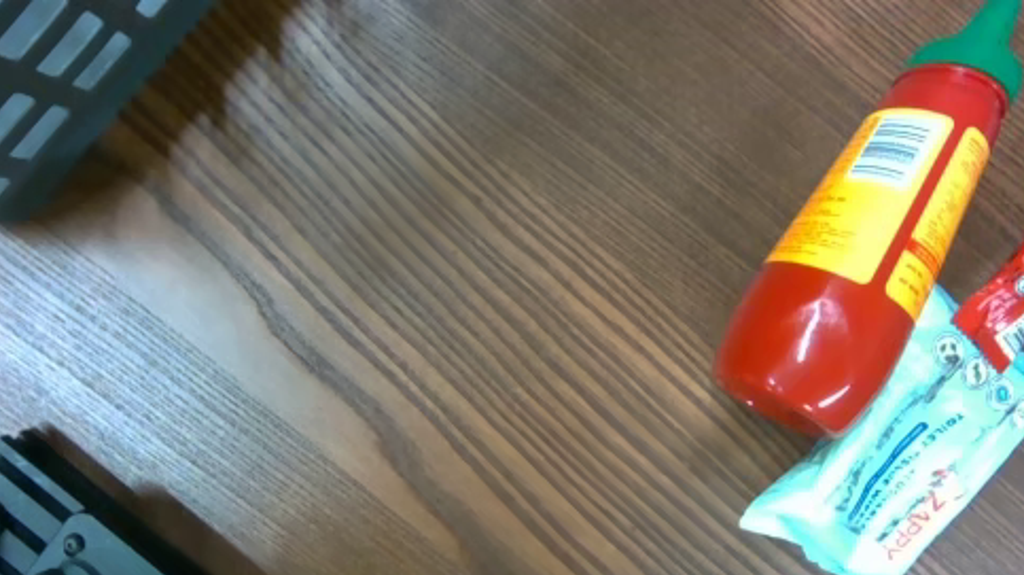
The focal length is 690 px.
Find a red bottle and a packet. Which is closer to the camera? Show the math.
Red bottle: pixel (836, 298), depth ~ 24.5 cm
Packet: pixel (874, 495), depth ~ 28.2 cm
Depths: 24.5 < 28.2
Closer to the camera: red bottle
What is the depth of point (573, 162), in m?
0.301
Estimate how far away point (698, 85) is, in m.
0.294
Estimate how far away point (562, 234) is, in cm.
30.4
